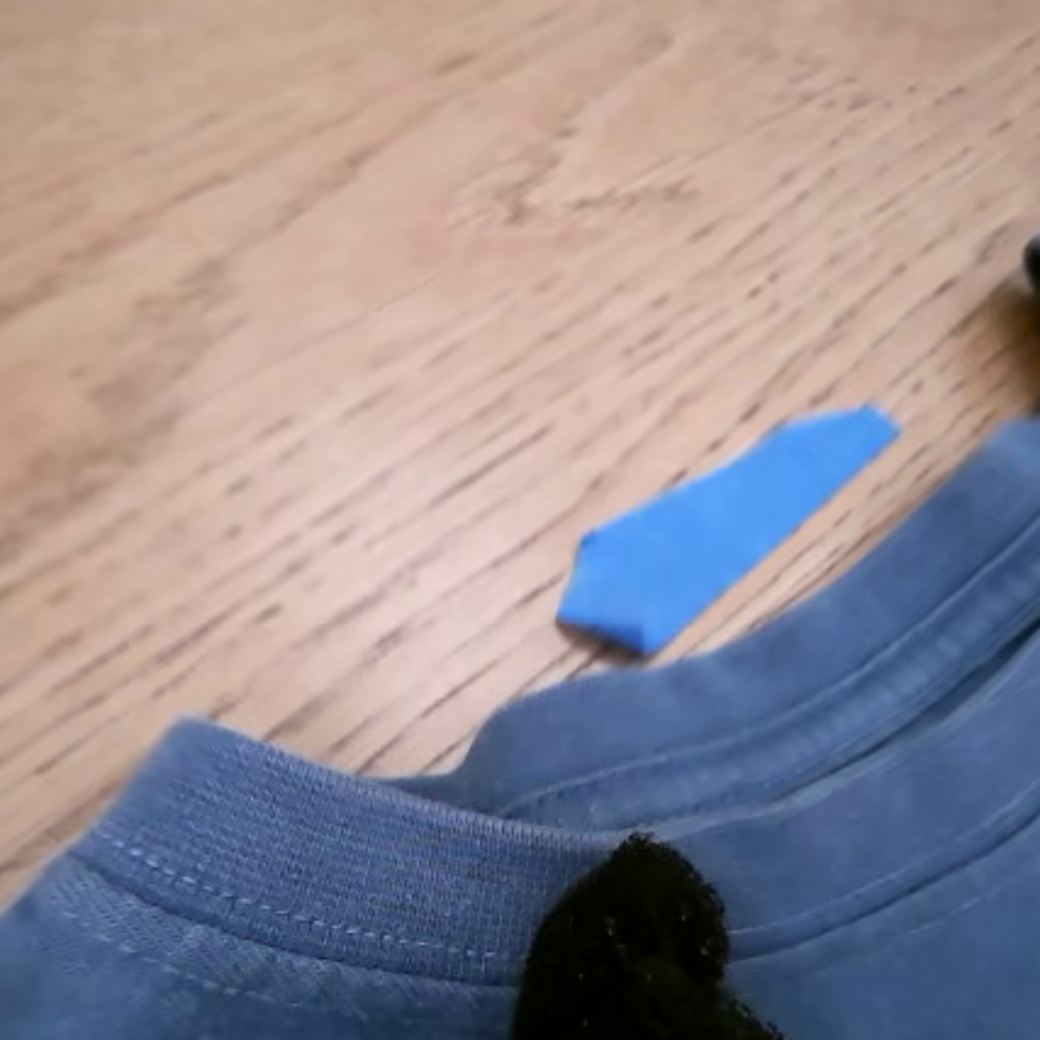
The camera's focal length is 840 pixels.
Question: gripper aperture needed for the tiny bright-blue scrap?
Answer: Close to 17 mm.

